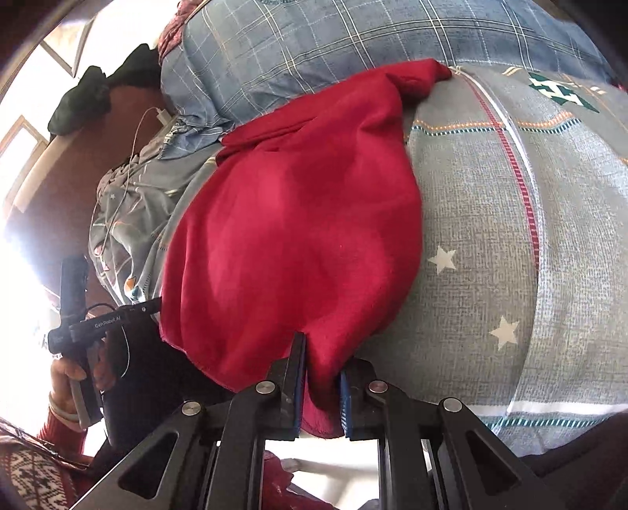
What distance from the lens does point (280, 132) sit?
295mm

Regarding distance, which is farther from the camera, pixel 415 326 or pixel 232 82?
pixel 232 82

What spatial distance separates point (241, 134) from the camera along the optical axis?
352mm

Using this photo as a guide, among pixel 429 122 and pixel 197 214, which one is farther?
pixel 197 214

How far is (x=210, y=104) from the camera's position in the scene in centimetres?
50.9

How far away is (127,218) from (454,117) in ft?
1.808

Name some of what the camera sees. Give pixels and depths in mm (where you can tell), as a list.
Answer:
- bedspread [491,235]: 114 mm
- white cable [135,137]

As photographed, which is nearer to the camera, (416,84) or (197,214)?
(416,84)

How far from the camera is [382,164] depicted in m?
0.160

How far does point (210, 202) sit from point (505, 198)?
30.9 cm

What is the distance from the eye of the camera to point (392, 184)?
0.150 meters

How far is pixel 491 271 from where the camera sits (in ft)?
0.353

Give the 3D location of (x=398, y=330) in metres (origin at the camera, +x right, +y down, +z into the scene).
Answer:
(0.046, 0.033, 0.125)

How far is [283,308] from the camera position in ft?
0.496

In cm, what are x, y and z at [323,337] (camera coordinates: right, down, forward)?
(0.4, 3.0, 10.6)

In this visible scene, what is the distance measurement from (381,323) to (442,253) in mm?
57

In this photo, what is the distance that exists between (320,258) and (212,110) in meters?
0.637

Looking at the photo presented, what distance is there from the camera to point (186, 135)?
518mm
